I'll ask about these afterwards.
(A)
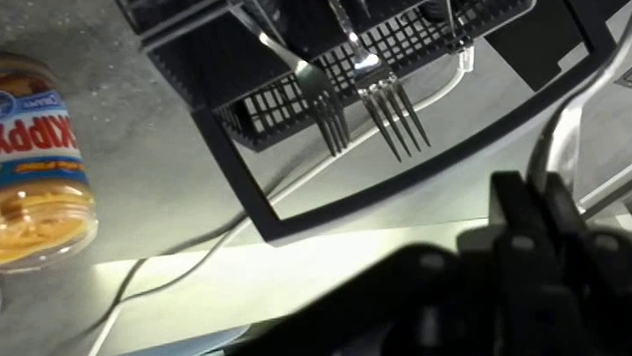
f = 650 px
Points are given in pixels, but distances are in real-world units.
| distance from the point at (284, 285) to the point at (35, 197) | 850 mm |
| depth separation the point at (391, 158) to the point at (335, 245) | 271 mm |
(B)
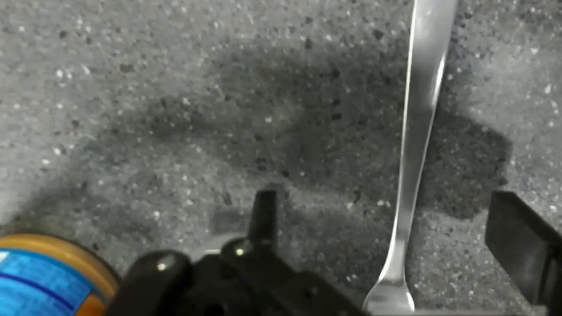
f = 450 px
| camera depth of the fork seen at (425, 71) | 157 mm |
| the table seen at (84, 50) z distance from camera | 166 mm |
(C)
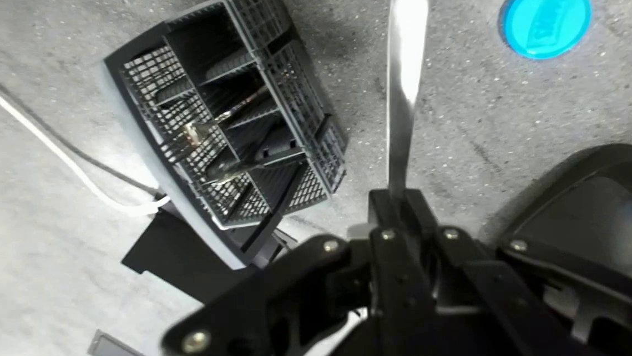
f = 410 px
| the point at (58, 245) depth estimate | 808 mm |
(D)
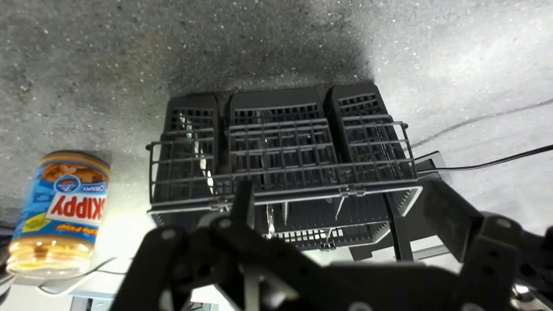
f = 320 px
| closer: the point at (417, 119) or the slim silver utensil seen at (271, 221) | The slim silver utensil seen at (271, 221) |
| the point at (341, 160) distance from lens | 281 mm |
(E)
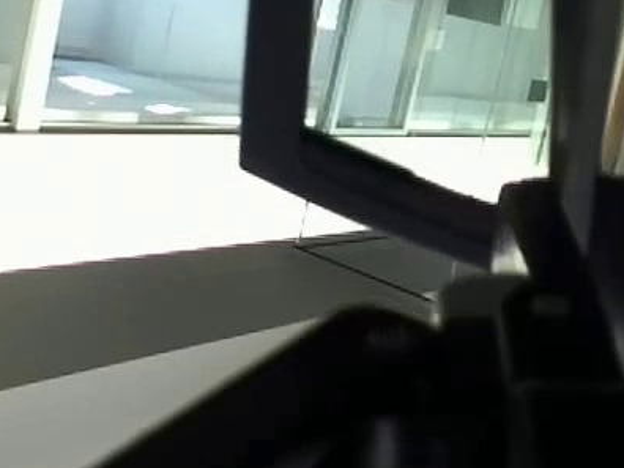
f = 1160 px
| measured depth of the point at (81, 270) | 3873 mm |
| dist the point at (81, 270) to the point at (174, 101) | 2374 mm |
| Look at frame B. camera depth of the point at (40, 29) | 165 mm |
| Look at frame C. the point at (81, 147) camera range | 639 mm |
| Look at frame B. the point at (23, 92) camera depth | 174 mm |
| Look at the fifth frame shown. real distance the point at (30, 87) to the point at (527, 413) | 5402 mm |
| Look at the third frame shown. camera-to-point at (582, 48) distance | 396 mm |
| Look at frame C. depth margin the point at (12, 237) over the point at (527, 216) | 349 mm |
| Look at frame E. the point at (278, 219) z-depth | 4946 mm |
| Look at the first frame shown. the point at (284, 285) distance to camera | 1231 mm |
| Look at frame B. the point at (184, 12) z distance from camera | 158 mm |
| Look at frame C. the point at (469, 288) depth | 100 mm |
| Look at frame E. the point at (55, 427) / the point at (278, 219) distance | 2154 mm |
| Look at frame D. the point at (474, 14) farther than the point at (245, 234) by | 157 mm |
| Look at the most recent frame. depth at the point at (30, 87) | 5298 mm |
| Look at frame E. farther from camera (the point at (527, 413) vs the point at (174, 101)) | The point at (174, 101) |
